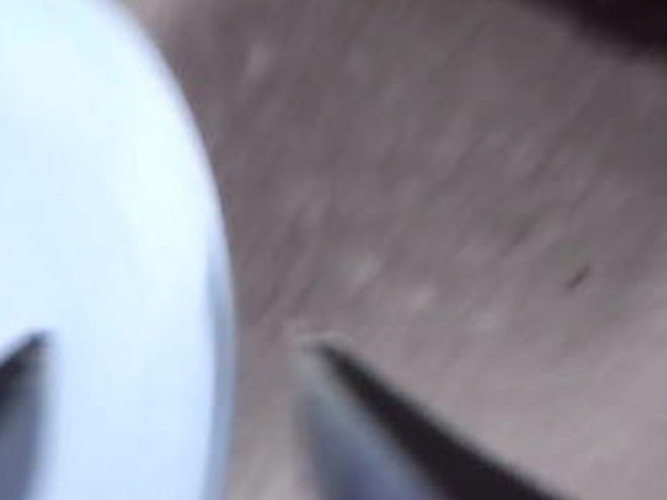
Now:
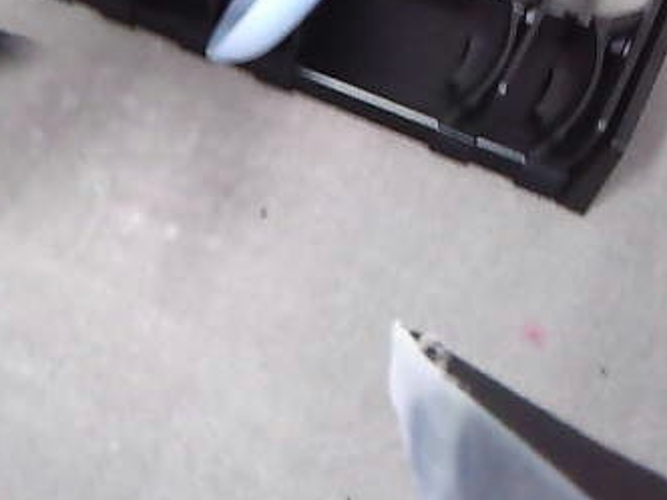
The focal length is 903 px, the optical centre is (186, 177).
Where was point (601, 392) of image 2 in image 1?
out of view
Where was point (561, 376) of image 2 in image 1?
out of view
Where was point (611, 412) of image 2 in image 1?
out of view
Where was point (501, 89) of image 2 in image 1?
out of view
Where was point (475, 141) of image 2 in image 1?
out of view
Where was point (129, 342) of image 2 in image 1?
hidden
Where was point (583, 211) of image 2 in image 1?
out of view
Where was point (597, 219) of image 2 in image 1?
out of view
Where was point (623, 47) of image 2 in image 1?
out of view
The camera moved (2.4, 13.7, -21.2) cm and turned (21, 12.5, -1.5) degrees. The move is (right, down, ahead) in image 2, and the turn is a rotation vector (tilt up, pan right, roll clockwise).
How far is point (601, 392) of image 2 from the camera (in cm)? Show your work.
Match in image 1: out of view, so can't triangulate
Estimated depth: about 46.2 cm
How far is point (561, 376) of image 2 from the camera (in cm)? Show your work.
Match in image 1: out of view, so can't triangulate
Estimated depth: about 46.8 cm
